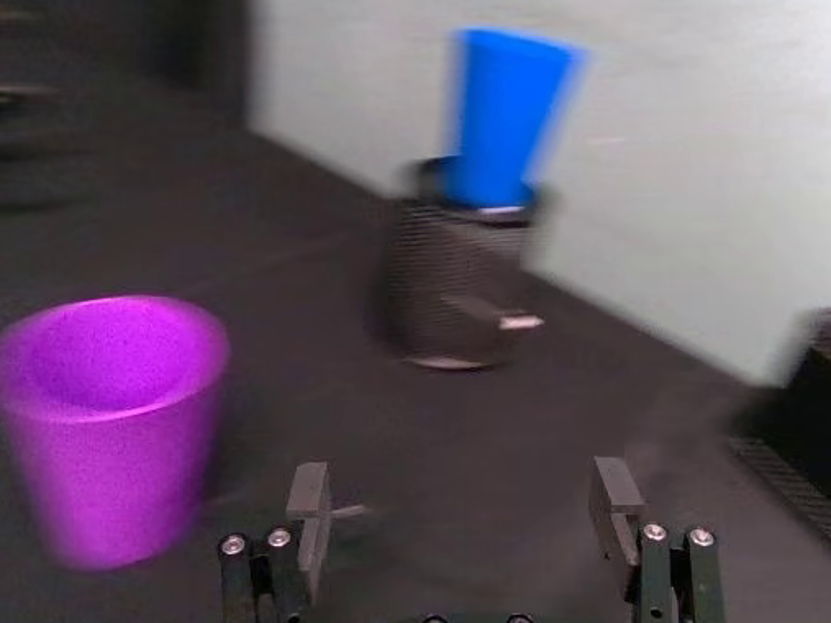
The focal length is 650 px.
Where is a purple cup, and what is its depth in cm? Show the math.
Pixel: (99, 386)
Edge pixels: (81, 303), (176, 538)
Apparent size = sqrt((176 - 81)**2 + (538 - 303)**2) = 253 px
True size ~ 9.4 cm
Depth = focal length * true size / apparent size = 650 * 9.4 / 253 = 24.2 cm
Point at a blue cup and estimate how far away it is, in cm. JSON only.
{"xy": [515, 74], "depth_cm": 30.0}
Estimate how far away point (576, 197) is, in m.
0.743
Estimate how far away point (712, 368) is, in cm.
42.3
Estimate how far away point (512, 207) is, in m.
0.344
